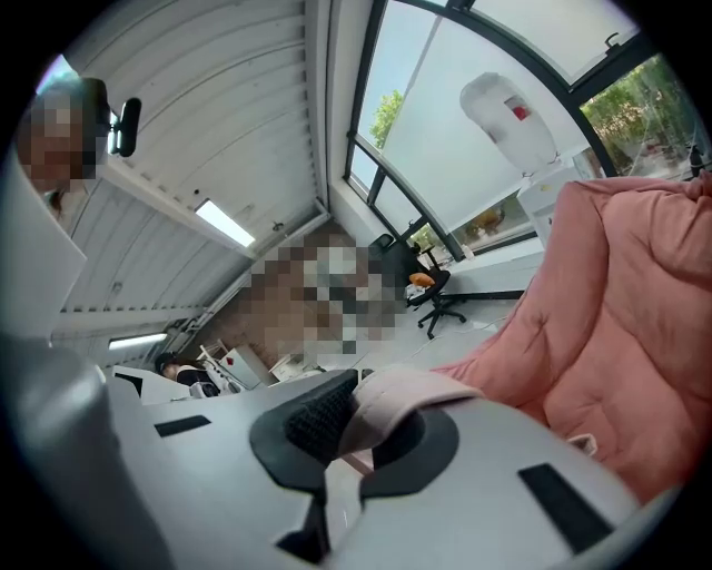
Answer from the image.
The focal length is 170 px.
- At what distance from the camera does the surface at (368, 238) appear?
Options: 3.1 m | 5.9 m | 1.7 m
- 3.1 m
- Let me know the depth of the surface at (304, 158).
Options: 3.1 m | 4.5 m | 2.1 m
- 2.1 m
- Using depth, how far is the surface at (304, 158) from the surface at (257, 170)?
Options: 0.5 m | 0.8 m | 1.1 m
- 0.8 m
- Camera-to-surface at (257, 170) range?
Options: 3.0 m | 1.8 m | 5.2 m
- 1.8 m
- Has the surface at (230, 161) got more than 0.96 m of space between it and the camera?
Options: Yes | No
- Yes
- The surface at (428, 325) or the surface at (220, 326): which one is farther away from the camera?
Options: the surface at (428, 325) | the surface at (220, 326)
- the surface at (220, 326)
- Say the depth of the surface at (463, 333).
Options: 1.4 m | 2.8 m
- 1.4 m
